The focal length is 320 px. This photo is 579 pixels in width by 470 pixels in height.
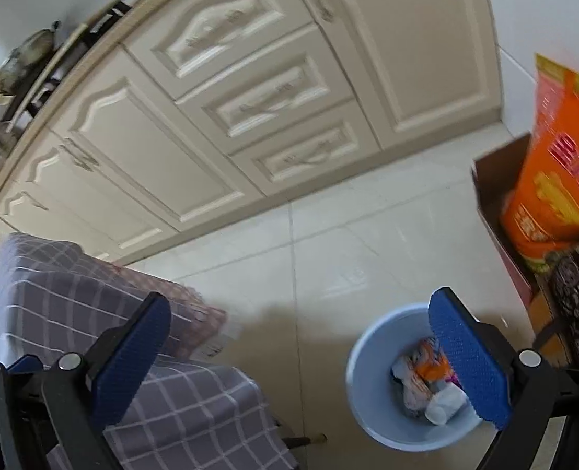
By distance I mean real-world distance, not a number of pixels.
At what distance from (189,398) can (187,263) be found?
39.84 inches

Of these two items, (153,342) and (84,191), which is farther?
(84,191)

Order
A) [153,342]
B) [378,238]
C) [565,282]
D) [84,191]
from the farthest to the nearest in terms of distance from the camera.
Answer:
[84,191]
[378,238]
[565,282]
[153,342]

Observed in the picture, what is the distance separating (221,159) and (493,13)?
2.803 feet

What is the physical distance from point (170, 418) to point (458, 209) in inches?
32.89

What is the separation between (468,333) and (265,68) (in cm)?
74.2

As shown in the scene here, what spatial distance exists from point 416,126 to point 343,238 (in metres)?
0.400

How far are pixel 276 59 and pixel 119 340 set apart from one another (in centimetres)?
72.7

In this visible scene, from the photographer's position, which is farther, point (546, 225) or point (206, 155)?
point (206, 155)

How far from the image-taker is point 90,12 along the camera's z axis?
0.908m

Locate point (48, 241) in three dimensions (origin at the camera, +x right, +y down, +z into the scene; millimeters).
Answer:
(-419, 23, 447)

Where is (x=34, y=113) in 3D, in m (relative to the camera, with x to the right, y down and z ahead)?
(-1.008, -0.439, 0.898)

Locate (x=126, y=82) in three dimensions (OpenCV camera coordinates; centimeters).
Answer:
(-41.9, -37.6, 67.5)

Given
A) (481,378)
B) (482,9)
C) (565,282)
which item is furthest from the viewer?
(482,9)

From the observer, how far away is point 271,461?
318 millimetres

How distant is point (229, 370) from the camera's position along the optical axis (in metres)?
0.354

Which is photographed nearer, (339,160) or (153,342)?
(153,342)

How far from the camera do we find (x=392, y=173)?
3.189ft

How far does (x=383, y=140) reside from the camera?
89.0 cm

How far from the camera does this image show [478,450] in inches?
19.94

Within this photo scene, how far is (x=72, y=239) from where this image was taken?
1.270 metres

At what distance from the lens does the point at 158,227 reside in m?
1.210

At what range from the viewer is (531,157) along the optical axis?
1.576ft
